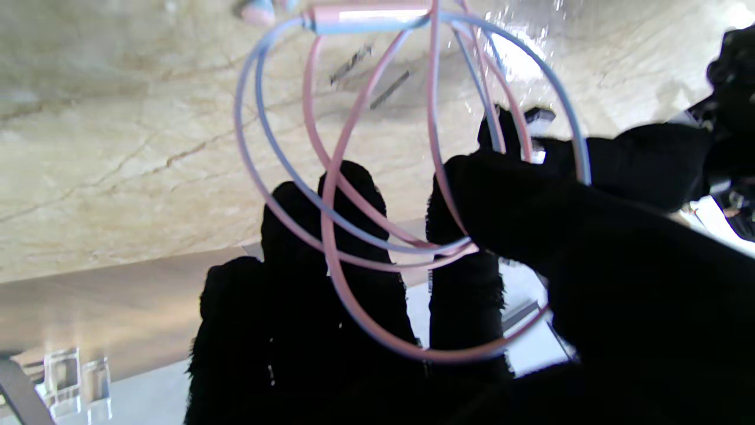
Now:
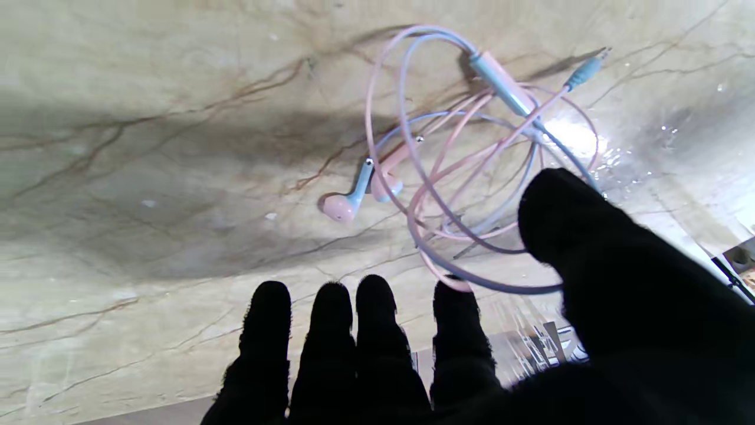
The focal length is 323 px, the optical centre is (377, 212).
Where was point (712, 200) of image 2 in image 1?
[601, 81]
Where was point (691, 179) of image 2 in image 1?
[581, 49]
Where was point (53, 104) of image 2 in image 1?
out of view
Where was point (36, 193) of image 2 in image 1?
out of view
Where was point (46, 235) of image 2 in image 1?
out of view
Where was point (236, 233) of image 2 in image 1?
[138, 28]
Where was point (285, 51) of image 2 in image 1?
out of view
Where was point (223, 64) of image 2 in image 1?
out of view
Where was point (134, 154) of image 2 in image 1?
out of view
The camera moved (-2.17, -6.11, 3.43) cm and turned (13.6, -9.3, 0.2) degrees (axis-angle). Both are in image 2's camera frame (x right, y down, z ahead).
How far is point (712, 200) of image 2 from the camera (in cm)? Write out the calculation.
Same point in image 1: (601, 81)
Lens distortion: too large to triangulate
Estimated depth ≈ 35.4 cm
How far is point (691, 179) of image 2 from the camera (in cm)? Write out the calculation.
Same point in image 1: (581, 49)
Lens distortion: small
Without the rotation = (581, 49) rotated by (-13.6, 9.3, -0.2) degrees = (639, 122)
Disparity in y = 122 − 179 = -57 px
Pixels from centre = 122 − 212 = -90 px
Depth = (focal length × move down − pixels from centre × move ahead) / disparity = (323 × (-6.11) − (-90) × 3.43) / (-57) = (-1973.53 − (-308.7)) / (-57) = -1664.83 / (-57) = 29.2 cm
